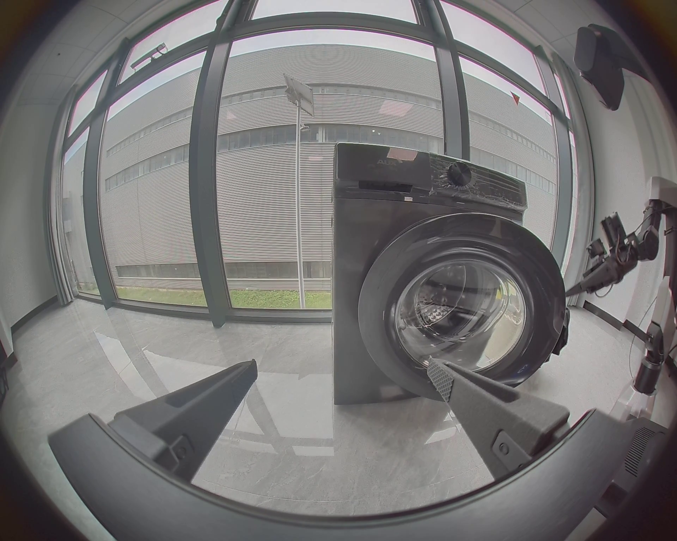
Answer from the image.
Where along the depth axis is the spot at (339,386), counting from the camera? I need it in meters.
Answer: Approximately 0.542 meters.
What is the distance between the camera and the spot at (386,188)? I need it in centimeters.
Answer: 36.1 centimeters or so.
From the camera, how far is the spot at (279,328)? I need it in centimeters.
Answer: It's about 107.1 centimeters away.
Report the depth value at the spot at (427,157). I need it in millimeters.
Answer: It's 345 millimeters away.
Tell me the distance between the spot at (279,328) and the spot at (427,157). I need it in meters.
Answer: Straight line: 1.105 meters.
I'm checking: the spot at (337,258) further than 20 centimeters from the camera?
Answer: yes
